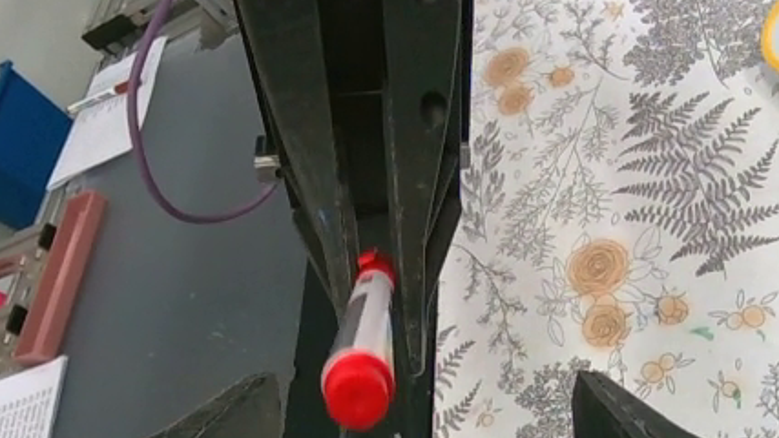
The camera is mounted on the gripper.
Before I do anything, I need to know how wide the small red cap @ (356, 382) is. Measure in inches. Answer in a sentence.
The estimated width of the small red cap @ (356, 382) is 0.4 in.
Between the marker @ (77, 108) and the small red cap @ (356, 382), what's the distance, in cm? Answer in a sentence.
The actual distance between the marker @ (77, 108) and the small red cap @ (356, 382) is close to 102.6 cm.
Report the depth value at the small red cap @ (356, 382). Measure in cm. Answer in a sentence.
Measured from the camera, the small red cap @ (356, 382) is 10.6 cm away.
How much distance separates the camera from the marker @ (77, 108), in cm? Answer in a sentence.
Looking through the camera, the marker @ (77, 108) is about 97.5 cm away.
